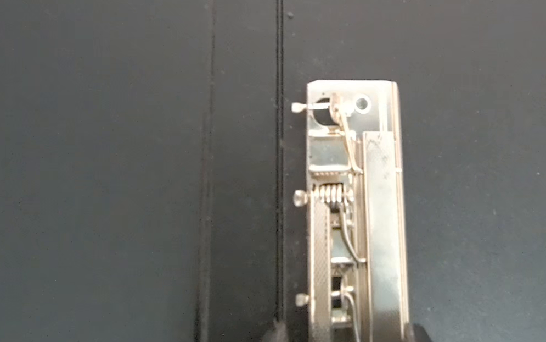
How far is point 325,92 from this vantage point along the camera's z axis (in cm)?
10.3

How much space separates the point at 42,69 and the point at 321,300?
3.69 inches

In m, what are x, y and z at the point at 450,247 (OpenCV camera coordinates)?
(0.052, 0.021, 0.100)

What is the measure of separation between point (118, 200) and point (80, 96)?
0.094 ft

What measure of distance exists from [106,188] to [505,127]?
116 mm

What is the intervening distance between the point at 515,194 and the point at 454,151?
2.3 centimetres

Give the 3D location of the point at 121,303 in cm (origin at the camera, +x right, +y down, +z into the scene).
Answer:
(-3.6, 3.0, 10.4)

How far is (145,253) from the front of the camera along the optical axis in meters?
0.105

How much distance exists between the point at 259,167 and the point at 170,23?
0.155ft

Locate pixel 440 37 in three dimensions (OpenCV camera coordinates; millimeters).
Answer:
(54, -40, 107)

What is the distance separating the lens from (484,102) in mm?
104

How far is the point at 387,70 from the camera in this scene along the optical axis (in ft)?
0.351

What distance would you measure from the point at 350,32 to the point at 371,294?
0.071 meters

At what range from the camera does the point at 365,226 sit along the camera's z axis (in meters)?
0.096

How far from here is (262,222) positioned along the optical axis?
10.2 cm

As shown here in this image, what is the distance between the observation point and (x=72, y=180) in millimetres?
109

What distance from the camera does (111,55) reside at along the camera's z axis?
11.2 cm

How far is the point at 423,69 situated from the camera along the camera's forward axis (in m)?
0.106
